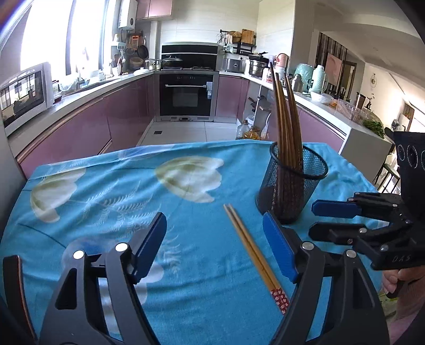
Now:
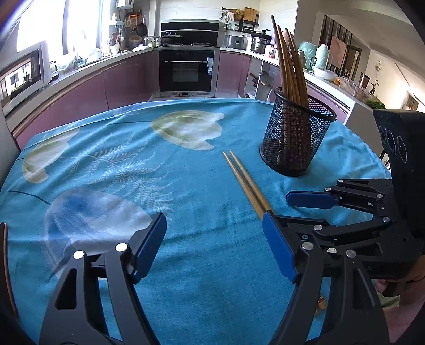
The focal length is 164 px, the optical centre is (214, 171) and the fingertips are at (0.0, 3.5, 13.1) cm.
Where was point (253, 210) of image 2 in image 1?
[248, 259]
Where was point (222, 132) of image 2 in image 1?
[222, 182]
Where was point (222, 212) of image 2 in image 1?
[221, 262]
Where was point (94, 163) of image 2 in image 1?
[104, 211]
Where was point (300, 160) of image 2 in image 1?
[292, 209]
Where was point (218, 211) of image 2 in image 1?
[218, 262]
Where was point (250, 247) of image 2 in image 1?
[245, 290]
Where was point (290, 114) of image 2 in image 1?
[284, 178]
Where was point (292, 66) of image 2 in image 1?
[288, 121]
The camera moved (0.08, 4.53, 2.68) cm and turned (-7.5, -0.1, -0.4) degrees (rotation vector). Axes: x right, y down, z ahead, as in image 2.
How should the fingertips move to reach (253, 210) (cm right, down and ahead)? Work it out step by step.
In image 1: (248, 259)
Lens distortion: too large to triangulate
Depth ≈ 16.6 cm
Right of the camera ≈ 4.1 cm
Down from the camera ≈ 4.1 cm
From the fingertips = (right, down, depth) - fingertips = (4.1, 4.1, 16.6) - (0.0, 3.5, 13.1) = (4.1, 0.6, 3.5) cm
Would closing now pinch that exact spot? no
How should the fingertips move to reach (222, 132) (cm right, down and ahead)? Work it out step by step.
In image 1: (222, 182)
Lens distortion: small
With the camera's turn undone = (222, 182) rotated by (7.5, 0.1, 0.4) degrees = (222, 161)
Parallax in y = 161 - 132 = 29 px
Pixels from centre = 161 - 171 = -10 px
Depth = (focal length × move down - pixels from centre × move ahead) / parallax = (164 × 4.53 - (-10) × 2.68) / 29 = (742.92 - (-26.8)) / 29 = 769.72 / 29 = 26.5 cm
Right of the camera ≈ 1.5 cm
Down from the camera ≈ -6.4 cm
From the fingertips = (right, down, depth) - fingertips = (1.5, -6.4, 26.5) - (0.0, 3.5, 13.1) = (1.5, -9.9, 13.4) cm
Would closing now pinch that exact spot? no
